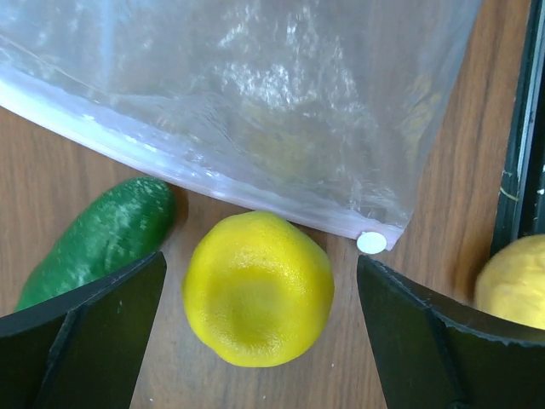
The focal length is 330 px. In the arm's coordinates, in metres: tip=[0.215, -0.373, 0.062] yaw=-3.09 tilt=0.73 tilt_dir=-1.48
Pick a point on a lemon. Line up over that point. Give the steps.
Lemon: at (258, 283)
Where the gripper would land: (259, 262)
Gap right in the picture ≈ 0.001 m
Gap up in the picture ≈ -0.006 m
Picture right, in the arm's axes = (cos(yaw), sin(yaw)) = (cos(-3.09), sin(-3.09)) = (-0.999, -0.052)
Picture up, in the arm's axes = (-sin(yaw), cos(yaw)) = (0.052, -0.999)
Move = gap right * picture right + gap up * picture up = 0.001 * (-0.999, -0.052) + (-0.006) * (0.052, -0.999) = (-0.001, 0.006) m
Goal = tip + move = (0.215, -0.373) + (-0.001, 0.006) = (0.214, -0.367) m
Length of the move = sqrt((-0.001)^2 + 0.006^2) = 0.006 m
Lined up already (within 0.02 m)? 0.006 < 0.02, so yes
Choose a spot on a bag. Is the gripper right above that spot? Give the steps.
Bag: at (298, 110)
Where the gripper would land: (259, 262)
Gap right in the picture ≈ 0.019 m
Gap up in the picture ≈ 0.073 m
Picture right, in the arm's axes = (cos(yaw), sin(yaw)) = (cos(-3.09), sin(-3.09)) = (-0.999, -0.052)
Picture up, in the arm's axes = (-sin(yaw), cos(yaw)) = (0.052, -0.999)
Move = gap right * picture right + gap up * picture up = 0.019 * (-0.999, -0.052) + 0.073 * (0.052, -0.999) = (-0.015, -0.074) m
Goal = tip + move = (0.215, -0.373) + (-0.015, -0.074) = (0.200, -0.447) m
Length of the move = sqrt((-0.015)^2 + (-0.074)^2) = 0.076 m
Lined up (within 0.02 m)? 0.076 >= 0.02, so no
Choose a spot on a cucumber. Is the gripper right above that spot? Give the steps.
Cucumber: at (125, 225)
Where the gripper would land: (259, 262)
Gap right in the picture ≈ -0.066 m
Gap up in the picture ≈ 0.013 m
Picture right, in the arm's axes = (cos(yaw), sin(yaw)) = (cos(-3.09), sin(-3.09)) = (-0.999, -0.052)
Picture up, in the arm's axes = (-sin(yaw), cos(yaw)) = (0.052, -0.999)
Move = gap right * picture right + gap up * picture up = -0.066 * (-0.999, -0.052) + 0.013 * (0.052, -0.999) = (0.067, -0.010) m
Goal = tip + move = (0.215, -0.373) + (0.067, -0.010) = (0.282, -0.383) m
Length of the move = sqrt(0.067^2 + (-0.010)^2) = 0.068 m
Lined up (within 0.02 m)? 0.068 >= 0.02, so no
